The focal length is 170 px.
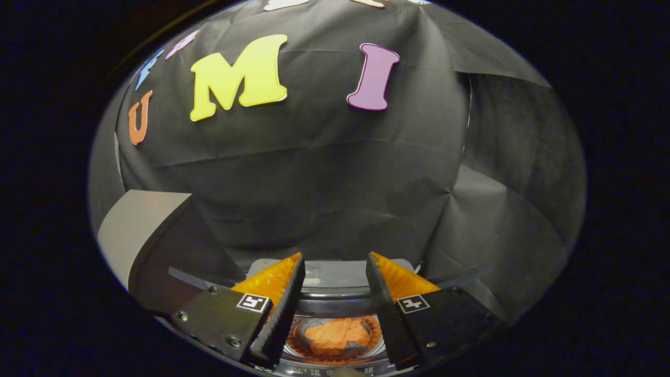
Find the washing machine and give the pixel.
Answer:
[335,283]

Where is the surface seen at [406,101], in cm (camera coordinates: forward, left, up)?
(36.5, -17.8, 27.2)

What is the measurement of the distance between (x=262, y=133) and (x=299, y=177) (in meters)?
0.175

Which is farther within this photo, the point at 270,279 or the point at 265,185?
the point at 265,185

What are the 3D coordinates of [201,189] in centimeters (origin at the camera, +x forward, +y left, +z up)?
(43.6, 47.8, 0.3)

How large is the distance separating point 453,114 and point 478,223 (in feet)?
1.282

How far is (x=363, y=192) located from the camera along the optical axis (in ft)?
1.653

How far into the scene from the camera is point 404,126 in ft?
1.327

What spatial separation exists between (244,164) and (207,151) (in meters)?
0.147

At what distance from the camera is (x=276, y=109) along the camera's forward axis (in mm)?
350

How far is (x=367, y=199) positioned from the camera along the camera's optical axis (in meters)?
0.513

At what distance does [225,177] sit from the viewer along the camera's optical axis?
430 mm

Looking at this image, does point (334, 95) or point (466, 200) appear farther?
point (466, 200)

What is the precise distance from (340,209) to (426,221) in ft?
0.977

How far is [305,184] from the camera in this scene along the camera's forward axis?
476mm

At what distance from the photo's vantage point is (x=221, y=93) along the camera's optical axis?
28.4 cm

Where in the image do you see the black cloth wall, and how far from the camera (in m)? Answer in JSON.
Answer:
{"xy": [314, 172], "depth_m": 0.462}

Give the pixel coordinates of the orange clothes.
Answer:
(338, 335)

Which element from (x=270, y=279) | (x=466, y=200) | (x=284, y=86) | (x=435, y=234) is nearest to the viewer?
(x=270, y=279)

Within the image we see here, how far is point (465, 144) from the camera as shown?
0.378 metres
